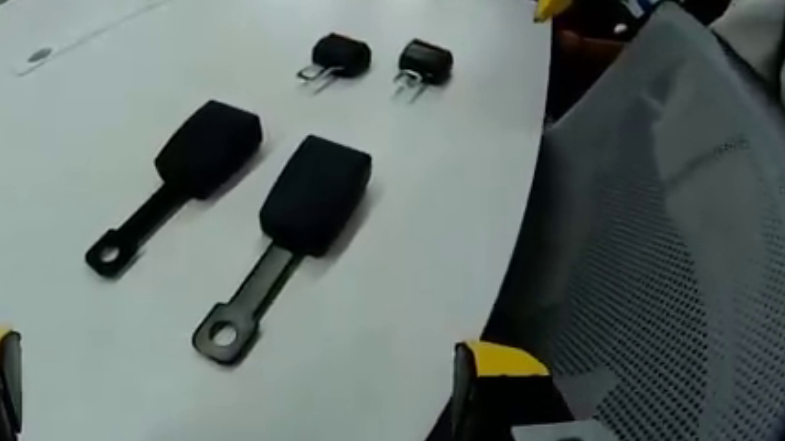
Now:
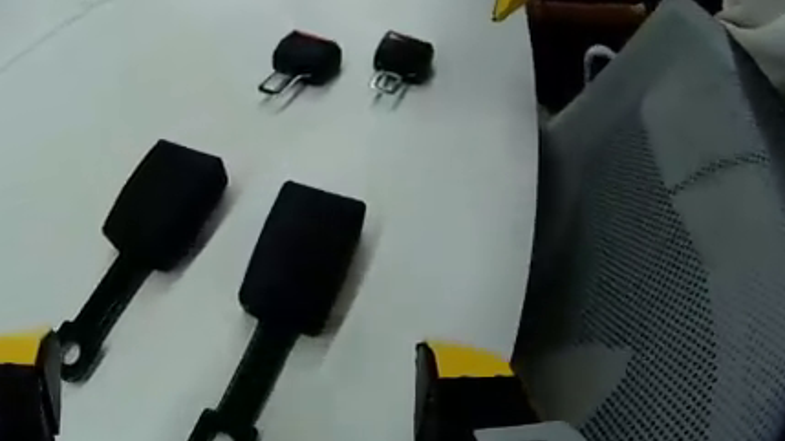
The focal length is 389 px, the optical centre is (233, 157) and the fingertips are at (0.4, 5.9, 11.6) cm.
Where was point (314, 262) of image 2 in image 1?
[324, 192]
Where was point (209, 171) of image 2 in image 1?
[248, 125]
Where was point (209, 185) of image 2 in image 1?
[246, 137]
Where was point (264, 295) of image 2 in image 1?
[279, 219]
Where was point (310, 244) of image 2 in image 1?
[323, 184]
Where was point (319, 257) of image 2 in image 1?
[329, 195]
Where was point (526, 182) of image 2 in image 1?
[524, 169]
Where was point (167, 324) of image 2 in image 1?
[196, 239]
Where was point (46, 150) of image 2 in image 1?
[109, 109]
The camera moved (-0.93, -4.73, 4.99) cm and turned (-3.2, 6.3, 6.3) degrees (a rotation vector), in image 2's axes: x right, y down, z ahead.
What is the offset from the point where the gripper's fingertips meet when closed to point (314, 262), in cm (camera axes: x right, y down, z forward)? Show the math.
Match in image 1: (324, 192)
Lens distortion: small
Corrected for the turn = (324, 192) rotated by (3.2, -6.3, -6.3) degrees = (282, 162)
Parallax in y = 162 - 262 = -100 px
Pixels from centre = 162 - 157 = 5 px
Depth = (focal length · move down - pixels from centre · move ahead) / parallax = (389 · (-4.73) - 5 · 4.99) / (-100) = (-1839.97 - 24.95) / (-100) = -1864.92 / (-100) = 18.6 cm
Right of the camera ≈ 4.0 cm
Down from the camera ≈ 5.2 cm
Offset = (right, down, depth) - fingertips = (4.0, 5.2, 18.6) - (0.4, 5.9, 11.6) = (3.6, -0.7, 7.0) cm
If I closed now, would that point be between the fingertips? no
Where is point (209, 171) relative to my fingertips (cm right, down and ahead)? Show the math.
Match in image 1: (248, 125)
Lens distortion: small
Corrected for the turn = (248, 125) rotated by (3.2, -6.3, -6.3) degrees = (200, 104)
Parallax in y = 104 - 171 = -67 px
Pixels from centre = 104 - 157 = -53 px
Depth = (focal length · move down - pixels from centre · move ahead) / parallax = (389 · (-4.73) - (-53) · 4.99) / (-67) = (-1839.97 - (-264.47)) / (-67) = -1575.5 / (-67) = 23.5 cm
Right of the camera = (x - centre x) · depth / focal length = (209 - 233) · 23.5 / 389 = -1.4 cm
Down from the camera = (y - centre y) · depth / focal length = (171 - 157) · 23.5 / 389 = 0.8 cm
Offset = (right, down, depth) - fingertips = (-1.4, 0.8, 23.5) - (0.4, 5.9, 11.6) = (-1.8, -5.1, 11.9) cm
If I closed now, would that point be between the fingertips? no
